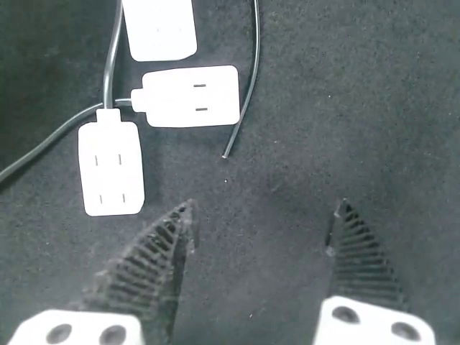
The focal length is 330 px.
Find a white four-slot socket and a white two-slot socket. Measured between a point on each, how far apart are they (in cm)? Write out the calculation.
White four-slot socket: pixel (111, 167), depth ~ 17.1 cm
White two-slot socket: pixel (186, 96), depth ~ 16.8 cm
Gap in the image plane ~ 5.4 cm
Depth gap = 17.1 - 16.8 = 0.3 cm
Straight-line distance = sqrt(gap in the image plane**2 + depth gap**2) = sqrt(5.4**2 + 0.3**2) = 5.4 cm
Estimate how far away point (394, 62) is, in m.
0.200
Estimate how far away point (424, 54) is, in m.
0.201
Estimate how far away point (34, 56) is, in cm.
17.3
